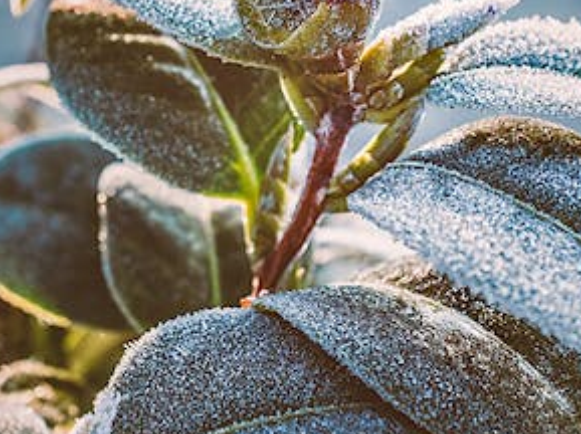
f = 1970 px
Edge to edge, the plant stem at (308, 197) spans 4 mm.
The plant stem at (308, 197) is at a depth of 275 mm.
